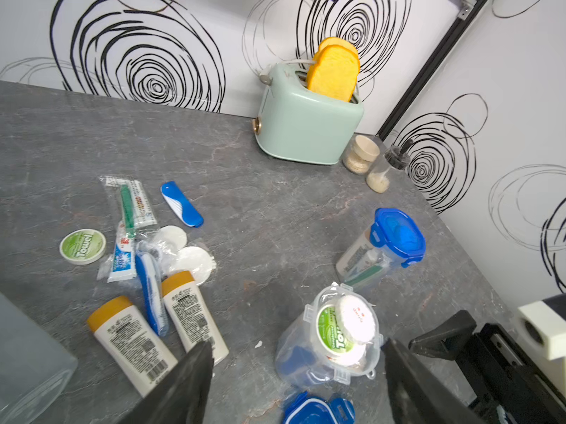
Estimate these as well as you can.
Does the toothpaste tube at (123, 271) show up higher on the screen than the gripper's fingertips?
Yes.

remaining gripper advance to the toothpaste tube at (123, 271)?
Approx. 171mm.

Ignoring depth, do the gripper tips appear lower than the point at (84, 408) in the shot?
No.

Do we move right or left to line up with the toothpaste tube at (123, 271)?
Left, I think.

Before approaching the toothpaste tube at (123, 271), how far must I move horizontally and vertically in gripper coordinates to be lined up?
Go 215mm to the left and 104mm down.

